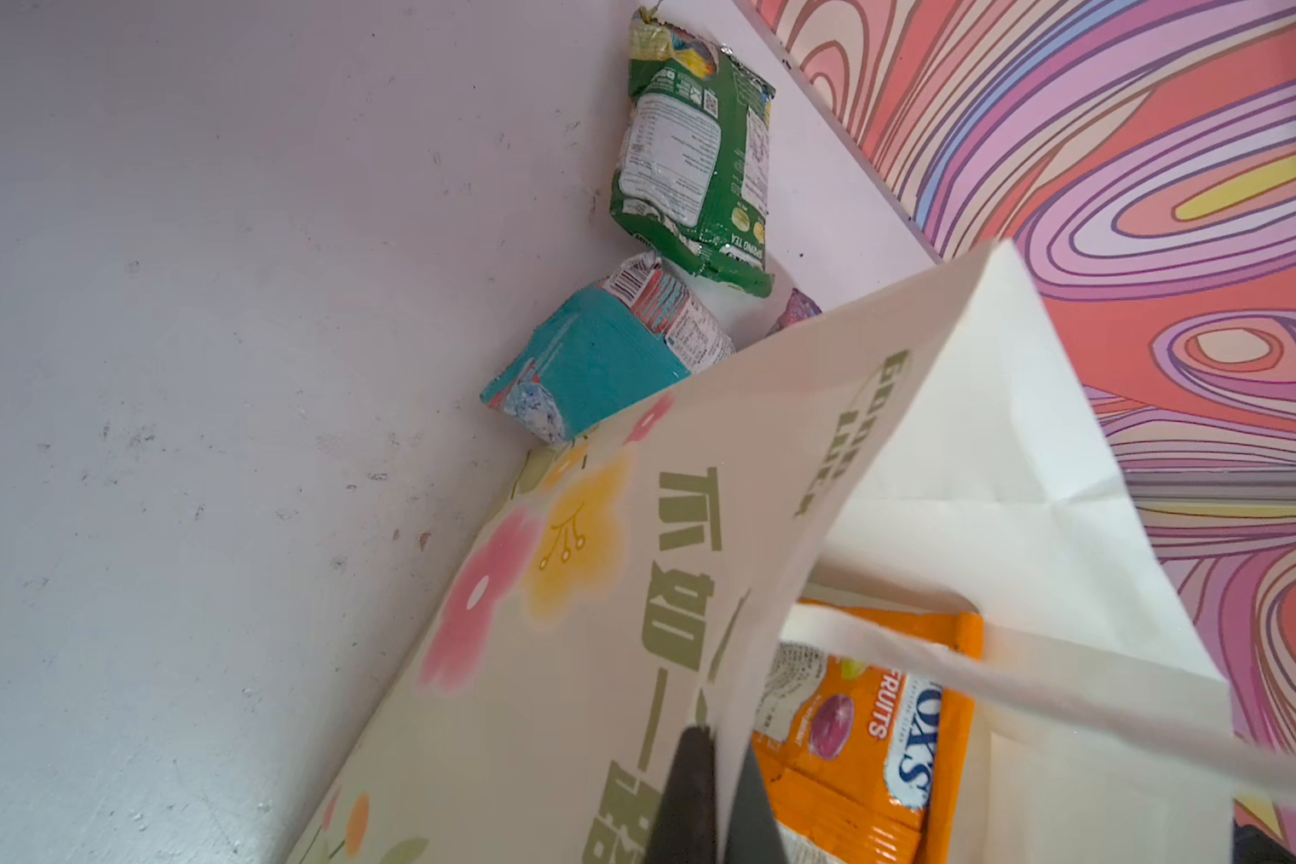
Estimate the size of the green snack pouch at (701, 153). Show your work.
Physical size ≈ 13.6 cm
Endpoints: (688, 271), (714, 43)
Size in pixels = √((714 - 688)² + (271 - 43)²) = 229 px
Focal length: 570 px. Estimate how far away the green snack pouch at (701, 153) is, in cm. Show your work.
Distance = focal length × physical size / size in pixels = 570 × 13.6 / 229 = 33.9 cm
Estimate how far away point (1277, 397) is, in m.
0.625
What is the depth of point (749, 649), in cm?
8.0
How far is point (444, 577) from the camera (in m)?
0.279
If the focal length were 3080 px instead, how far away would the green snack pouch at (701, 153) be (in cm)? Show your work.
Distance = focal length × physical size / size in pixels = 3080 × 13.6 / 229 = 182.9 cm
